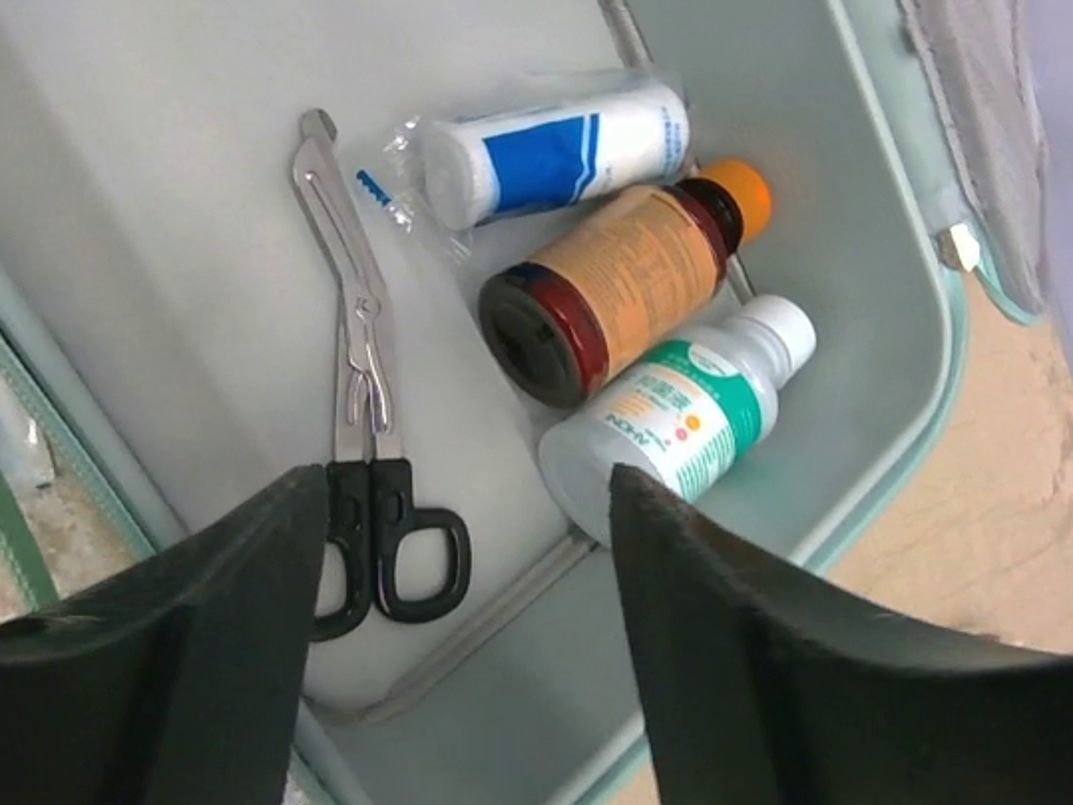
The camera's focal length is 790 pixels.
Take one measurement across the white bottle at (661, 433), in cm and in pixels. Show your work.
Physical size: about 10.3 cm
Edge pixels: (564, 511), (808, 318)
Size in the image = sqrt((808 - 564)^2 + (511 - 318)^2) = 311 px
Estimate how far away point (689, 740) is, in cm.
9.7
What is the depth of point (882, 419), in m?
0.234
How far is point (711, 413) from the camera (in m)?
0.229
